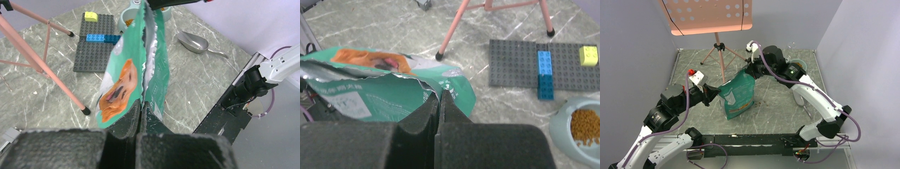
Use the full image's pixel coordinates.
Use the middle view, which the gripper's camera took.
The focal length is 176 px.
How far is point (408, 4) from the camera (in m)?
0.56
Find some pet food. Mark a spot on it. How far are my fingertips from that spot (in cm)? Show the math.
Where the fingertips would meet: at (441, 93), depth ≈ 14.9 cm
Pet food: at (587, 125), depth ≈ 42.7 cm
Forward = object depth - fingertip depth = 42.7 - 14.9 = 27.8 cm
Right of the fingertips ≈ 34.8 cm
Down from the fingertips ≈ 11.5 cm
Straight-line distance = sqrt(forward^2 + right^2 + down^2) = sqrt(27.8^2 + 34.8^2 + 11.5^2) = 46.0 cm
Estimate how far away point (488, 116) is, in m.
0.46
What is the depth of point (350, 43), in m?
0.54
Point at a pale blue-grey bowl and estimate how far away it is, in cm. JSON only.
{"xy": [565, 118], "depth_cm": 40.9}
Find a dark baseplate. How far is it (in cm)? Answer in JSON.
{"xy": [516, 64], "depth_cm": 46.9}
